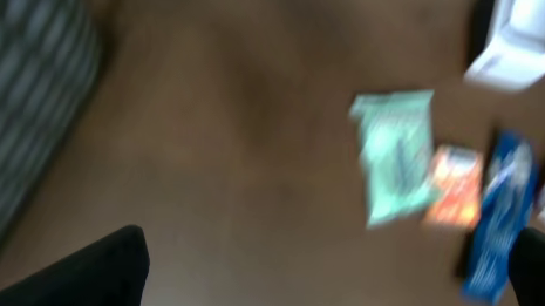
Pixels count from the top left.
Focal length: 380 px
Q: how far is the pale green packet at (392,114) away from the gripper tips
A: approx. 0.348 m
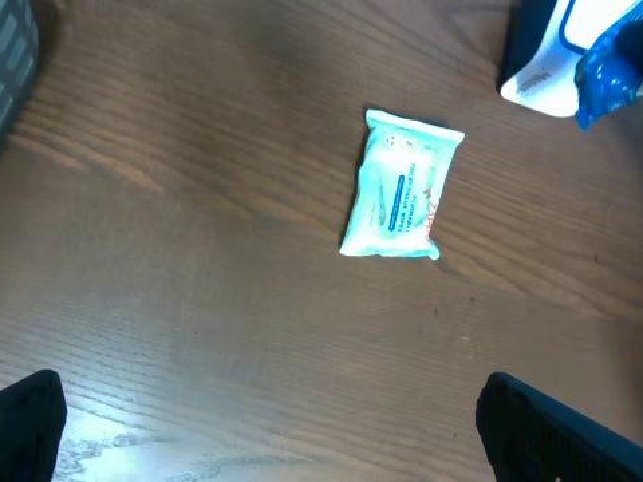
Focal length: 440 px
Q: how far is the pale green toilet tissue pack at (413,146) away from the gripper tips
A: approx. 0.319 m
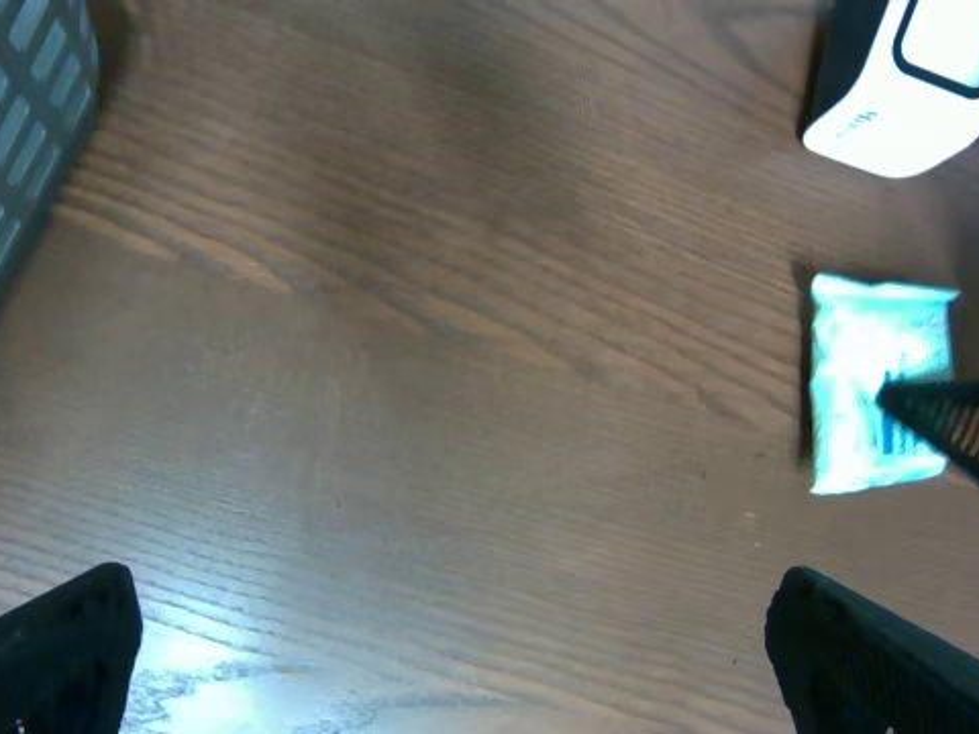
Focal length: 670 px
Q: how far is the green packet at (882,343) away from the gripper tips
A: approx. 0.418 m
